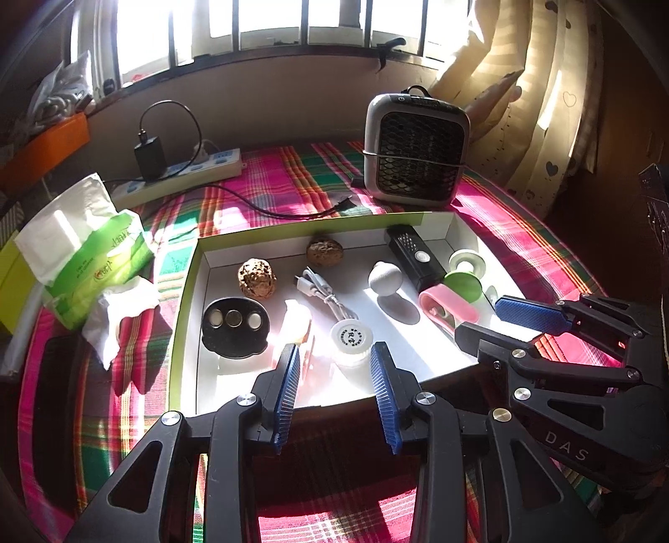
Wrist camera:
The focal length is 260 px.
1. Estimate the distance from the camera to the spot at pixel x=528, y=415. Answer in meters. Round it. Leave out the unit.
0.06
2. How far is the spot at pixel x=201, y=154 from where the picture was taken, in meters? Round it. Leave out the unit.
0.34
3. Camera-to-spot at pixel x=494, y=154 range, in meters? Round it. Leave out the unit.
0.56
4. Any idea how far the spot at pixel x=308, y=304 is from the spot at pixel x=376, y=450, in meters? Round it. Leave out the unit.
0.11
5. What's the distance to the spot at pixel x=308, y=304 from the camera position, in meters? Round it. Leave out the unit.
0.19
